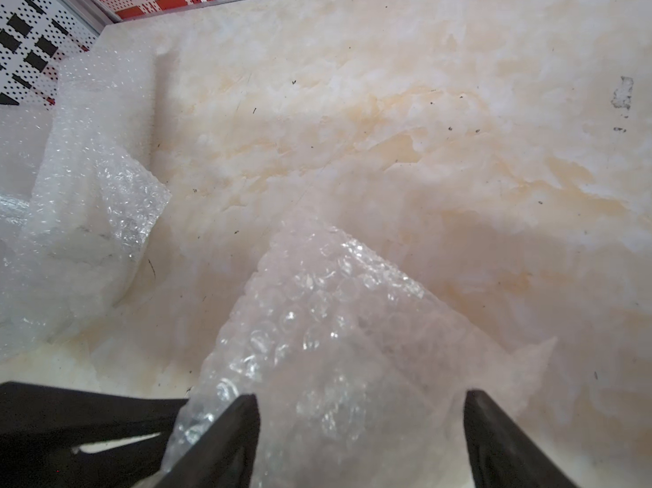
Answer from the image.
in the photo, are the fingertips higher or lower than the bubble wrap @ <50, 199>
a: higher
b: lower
b
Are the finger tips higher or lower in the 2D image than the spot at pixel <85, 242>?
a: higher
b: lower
b
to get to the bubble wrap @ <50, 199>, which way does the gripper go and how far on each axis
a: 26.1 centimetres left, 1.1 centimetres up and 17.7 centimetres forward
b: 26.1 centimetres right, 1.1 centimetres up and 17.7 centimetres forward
a
